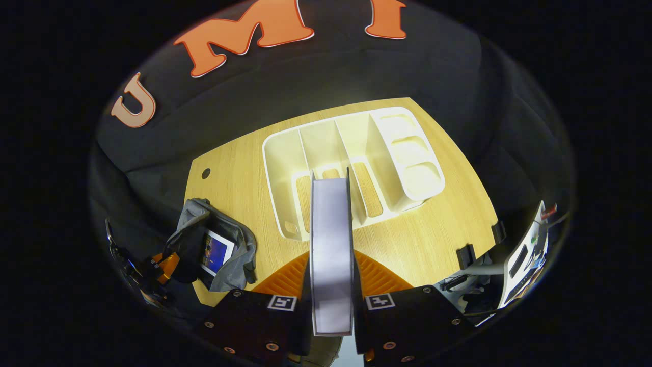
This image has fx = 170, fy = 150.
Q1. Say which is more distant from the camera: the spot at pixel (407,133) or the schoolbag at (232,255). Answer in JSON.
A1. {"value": "schoolbag at (232,255)"}

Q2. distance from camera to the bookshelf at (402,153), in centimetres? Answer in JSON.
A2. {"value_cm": 29.4}

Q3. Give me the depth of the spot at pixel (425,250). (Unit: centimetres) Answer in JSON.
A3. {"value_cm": 34.3}

